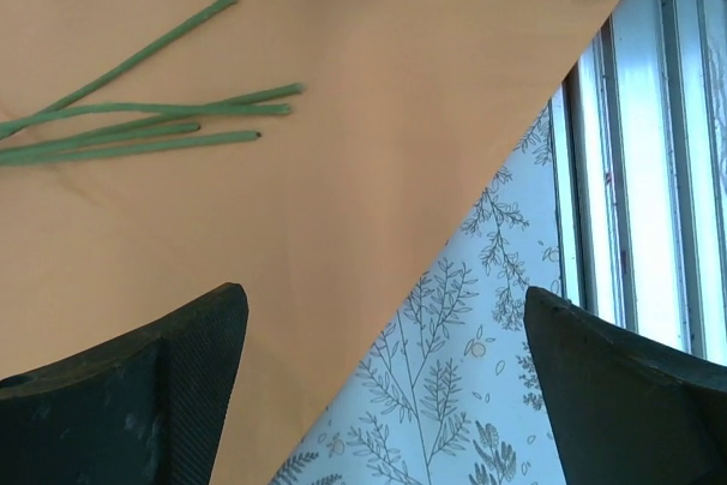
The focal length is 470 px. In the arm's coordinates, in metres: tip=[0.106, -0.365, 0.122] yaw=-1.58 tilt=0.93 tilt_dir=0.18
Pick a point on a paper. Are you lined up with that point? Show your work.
Paper: at (427, 58)
Going straight down, the gripper lands at: (435, 279)
Error right in the image: about -0.004 m
Error up in the image: about 0.123 m
Image right, in the arm's axes = (cos(yaw), sin(yaw)) = (cos(-1.58), sin(-1.58)) = (-0.009, -1.000)
Image up, in the arm's axes = (-sin(yaw), cos(yaw)) = (1.000, -0.009)
Move = error right * image right + error up * image up = -0.004 * (-0.009, -1.000) + 0.123 * (1.000, -0.009) = (0.123, 0.003) m
Target = tip + move = (0.106, -0.365) + (0.123, 0.003) = (0.229, -0.362) m
Length of the move = sqrt(0.123^2 + 0.003^2) = 0.123 m
Lined up (within 0.02 m)? 0.123 >= 0.02, so no
